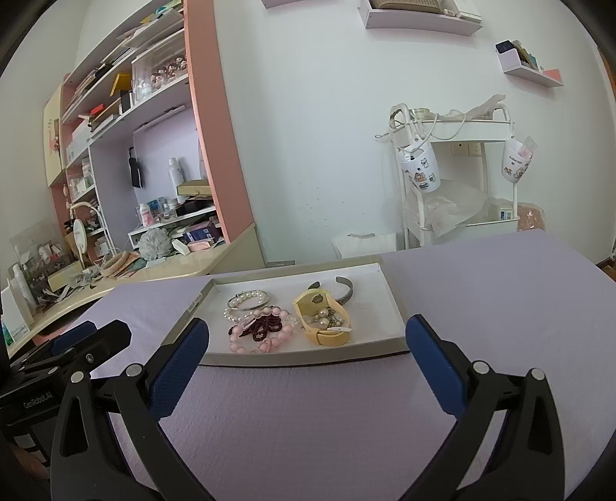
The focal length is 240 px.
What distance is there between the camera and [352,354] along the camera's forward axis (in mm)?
207

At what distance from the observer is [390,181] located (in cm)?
81.8

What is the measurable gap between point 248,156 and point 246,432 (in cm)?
87.2

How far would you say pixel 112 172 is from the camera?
29.95 inches

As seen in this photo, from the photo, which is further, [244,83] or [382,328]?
[244,83]

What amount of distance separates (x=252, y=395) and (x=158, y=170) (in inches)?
40.40

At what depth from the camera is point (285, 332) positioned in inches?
10.69

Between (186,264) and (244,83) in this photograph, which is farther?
(244,83)

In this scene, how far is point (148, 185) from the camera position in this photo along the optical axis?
0.891m

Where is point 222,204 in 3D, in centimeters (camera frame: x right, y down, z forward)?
(-26.0, -13.9, 68.5)

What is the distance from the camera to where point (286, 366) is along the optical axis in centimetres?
22.5

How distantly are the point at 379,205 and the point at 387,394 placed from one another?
77.7cm

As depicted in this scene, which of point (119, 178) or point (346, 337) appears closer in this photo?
point (346, 337)

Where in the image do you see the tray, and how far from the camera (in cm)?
(397,308), 25.8 cm

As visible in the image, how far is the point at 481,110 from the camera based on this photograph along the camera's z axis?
434 millimetres

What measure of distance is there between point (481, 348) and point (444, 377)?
0.182 m

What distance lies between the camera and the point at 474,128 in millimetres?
451

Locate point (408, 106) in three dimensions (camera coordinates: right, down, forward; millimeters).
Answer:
(371, -527, 697)
